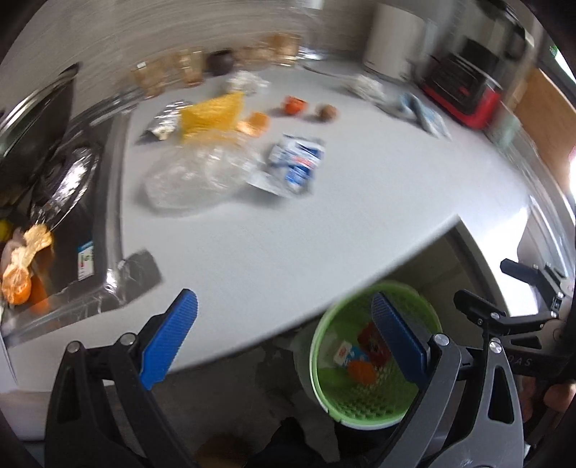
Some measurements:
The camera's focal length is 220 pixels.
Measured from the camera, point (329, 231) is 224 millimetres away.
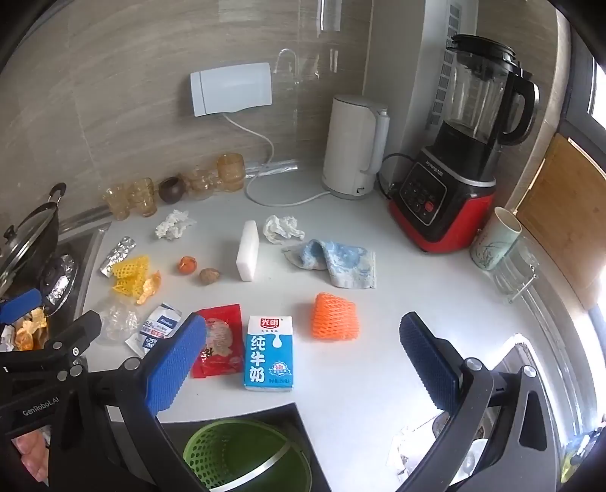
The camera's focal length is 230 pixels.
Measured from the camera, point (441, 253) is 471 millimetres away.
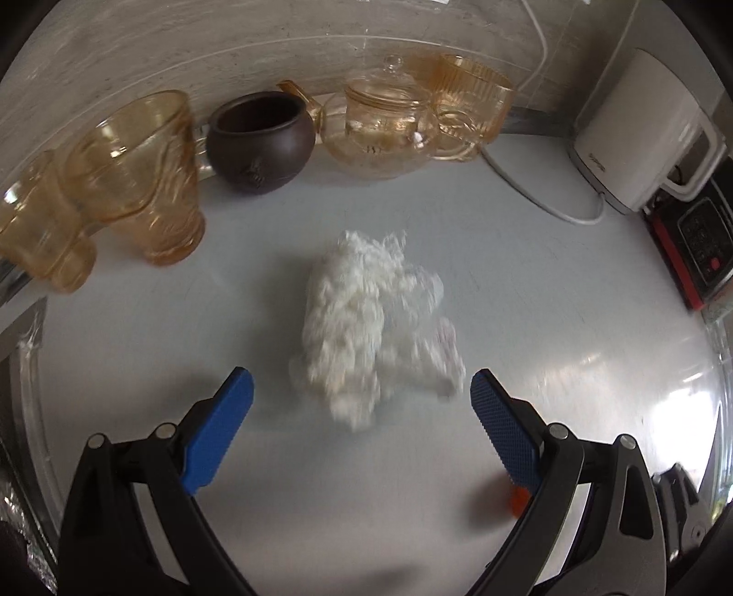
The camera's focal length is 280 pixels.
Measured from the camera, point (426, 314) is 136 millimetres away.
